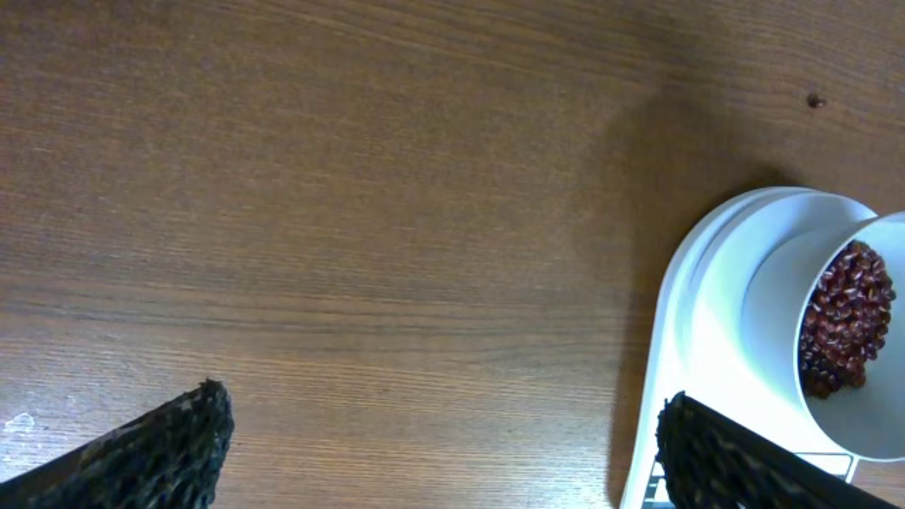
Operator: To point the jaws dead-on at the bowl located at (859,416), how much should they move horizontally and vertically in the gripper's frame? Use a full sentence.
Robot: To center the bowl located at (859,416) on the tool axis, the gripper moves 21.9cm to the right and 11.3cm down.
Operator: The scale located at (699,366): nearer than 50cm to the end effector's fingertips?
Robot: Yes.
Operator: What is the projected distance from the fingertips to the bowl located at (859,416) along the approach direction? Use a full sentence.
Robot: The fingertips would draw level with the bowl after a forward move of 11.2cm.
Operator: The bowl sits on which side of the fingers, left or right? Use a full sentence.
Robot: Relative to the end effector, the bowl falls on the right.
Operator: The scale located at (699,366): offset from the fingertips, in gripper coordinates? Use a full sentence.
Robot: Measured from the fingertips in the end effector's frame, the scale located at (699,366) lies 13.7cm to the right, 9.5cm down and 13.0cm forward.
